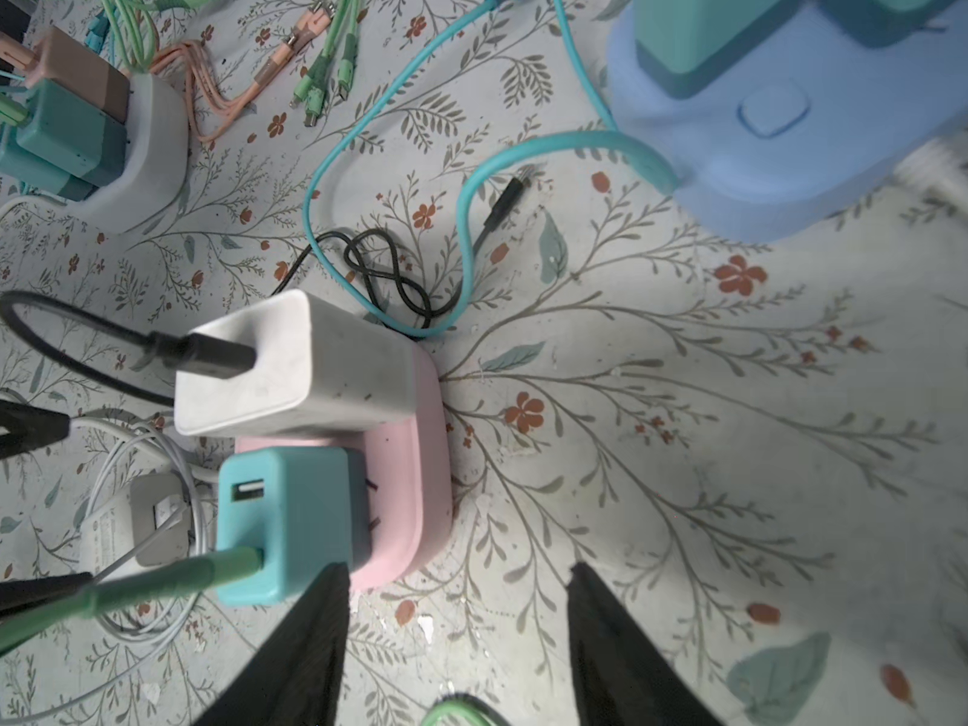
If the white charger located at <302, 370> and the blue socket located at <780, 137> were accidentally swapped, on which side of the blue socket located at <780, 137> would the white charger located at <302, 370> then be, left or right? right
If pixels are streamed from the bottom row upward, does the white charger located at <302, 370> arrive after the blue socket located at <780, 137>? no
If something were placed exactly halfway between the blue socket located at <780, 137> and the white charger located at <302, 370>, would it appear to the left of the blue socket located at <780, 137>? yes
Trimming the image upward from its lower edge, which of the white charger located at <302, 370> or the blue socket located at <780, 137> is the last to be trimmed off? the blue socket
